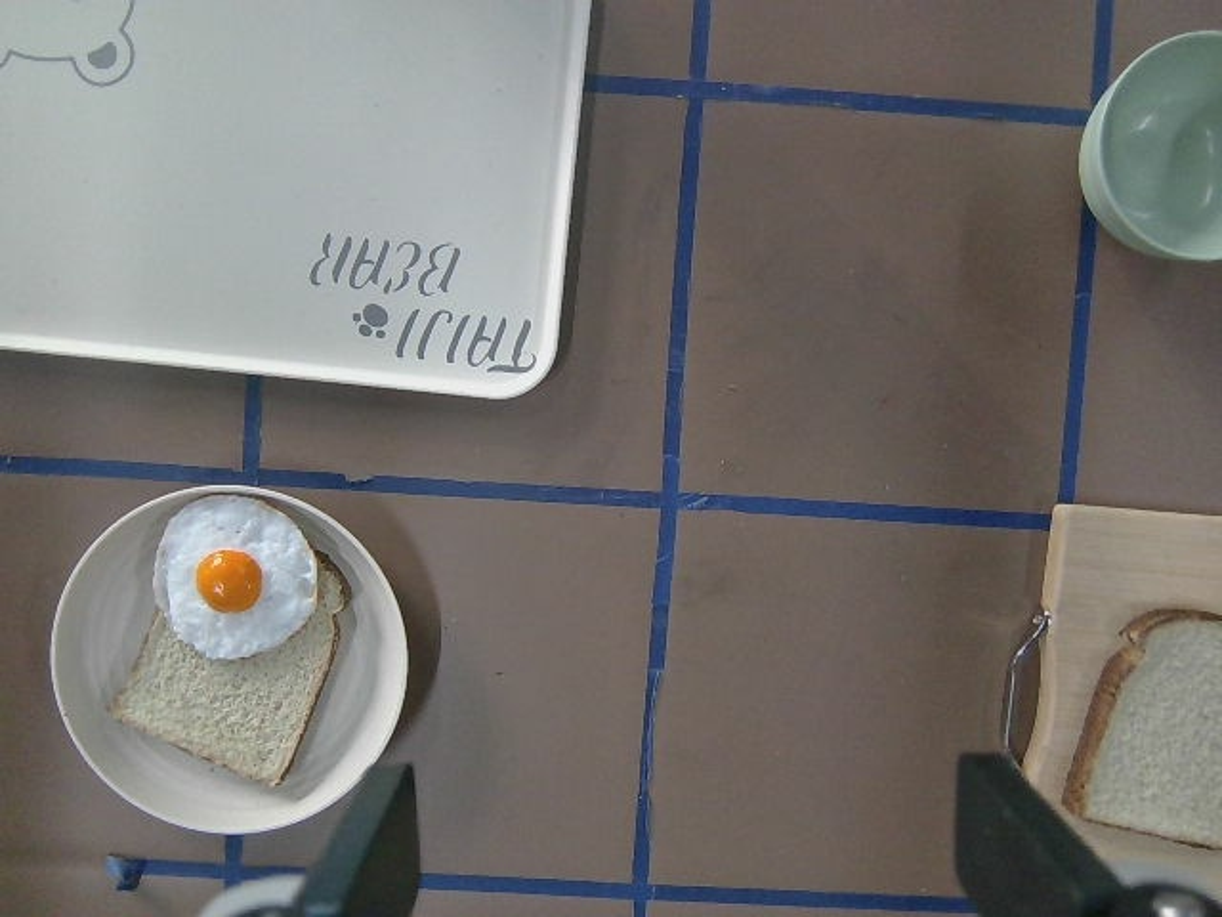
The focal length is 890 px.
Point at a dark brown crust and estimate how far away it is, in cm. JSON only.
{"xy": [1135, 631], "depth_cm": 50.9}
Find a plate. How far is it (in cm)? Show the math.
Position in the image: (104, 612)
Opposite edges: (50, 661), (407, 661)
Apparent size = 407 − 50 = 357 px
Actual size ≈ 19.8 cm
Distance from the camera = focal length × actual size / apparent size = 890 × 19.8 / 357 = 49.4 cm
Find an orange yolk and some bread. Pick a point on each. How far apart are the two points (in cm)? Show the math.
Orange yolk: at (226, 574), depth ≈ 48.0 cm
Bread: at (1148, 759), depth ≈ 51.5 cm
Offset in the image plane ≈ 53.3 cm
Depth offset = 51.5 − 48.0 = 3.5 cm
Distance = √(offset in the image plane² + depth offset²) = √(53.3² + 3.5²) = 53.4 cm
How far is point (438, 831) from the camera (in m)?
0.53
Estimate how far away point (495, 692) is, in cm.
52.4
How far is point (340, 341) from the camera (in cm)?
50.9
